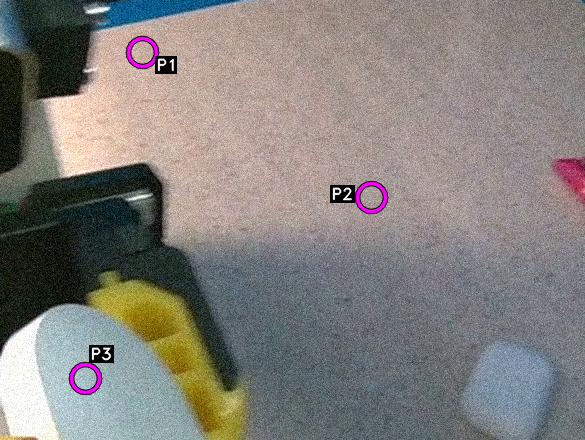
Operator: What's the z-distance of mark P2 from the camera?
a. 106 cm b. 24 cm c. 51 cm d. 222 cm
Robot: c
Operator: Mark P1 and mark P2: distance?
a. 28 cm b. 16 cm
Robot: a
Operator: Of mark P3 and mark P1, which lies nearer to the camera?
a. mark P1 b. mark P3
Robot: b
